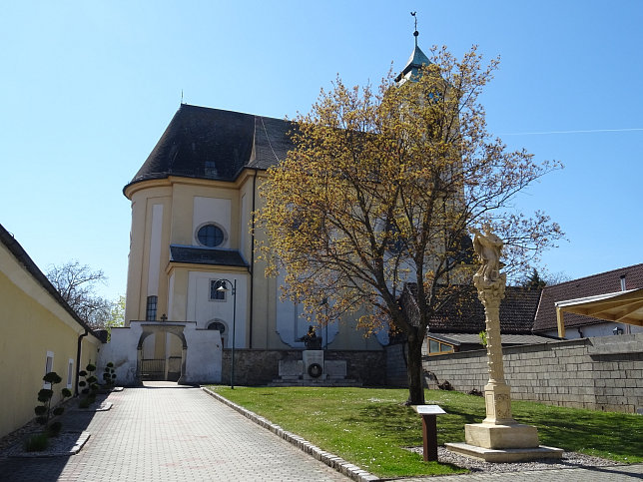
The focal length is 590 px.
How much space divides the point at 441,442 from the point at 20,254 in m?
8.32

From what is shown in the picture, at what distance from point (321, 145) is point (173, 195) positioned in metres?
23.9

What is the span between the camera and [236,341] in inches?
1479

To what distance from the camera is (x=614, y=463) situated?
30.1ft

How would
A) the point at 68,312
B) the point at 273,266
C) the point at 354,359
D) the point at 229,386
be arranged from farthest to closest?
the point at 354,359 > the point at 229,386 > the point at 273,266 > the point at 68,312

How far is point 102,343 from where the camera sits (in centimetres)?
3156

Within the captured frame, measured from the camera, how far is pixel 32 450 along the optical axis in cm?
995

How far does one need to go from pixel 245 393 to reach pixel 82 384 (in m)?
6.14

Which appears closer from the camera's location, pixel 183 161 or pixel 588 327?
pixel 588 327

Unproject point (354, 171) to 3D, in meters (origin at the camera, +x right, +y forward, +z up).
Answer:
(1.09, 19.23, 2.28)

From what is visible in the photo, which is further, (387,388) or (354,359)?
(354,359)

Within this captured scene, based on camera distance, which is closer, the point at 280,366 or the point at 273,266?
the point at 273,266

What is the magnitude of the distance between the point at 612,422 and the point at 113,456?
36.6 ft

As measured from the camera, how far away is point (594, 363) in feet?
55.0

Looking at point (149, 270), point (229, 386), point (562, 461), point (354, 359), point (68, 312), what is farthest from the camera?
point (149, 270)

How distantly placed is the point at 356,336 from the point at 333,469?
31227 millimetres

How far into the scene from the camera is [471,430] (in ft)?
33.8

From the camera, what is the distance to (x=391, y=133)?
19.1 meters

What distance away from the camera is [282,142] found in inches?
1754

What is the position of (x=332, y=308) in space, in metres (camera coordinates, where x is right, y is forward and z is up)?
(0.41, 20.92, -2.41)

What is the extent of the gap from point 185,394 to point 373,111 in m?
13.9

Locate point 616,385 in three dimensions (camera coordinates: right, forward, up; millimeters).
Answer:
(7997, 15992, -3924)

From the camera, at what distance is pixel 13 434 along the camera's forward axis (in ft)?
38.7
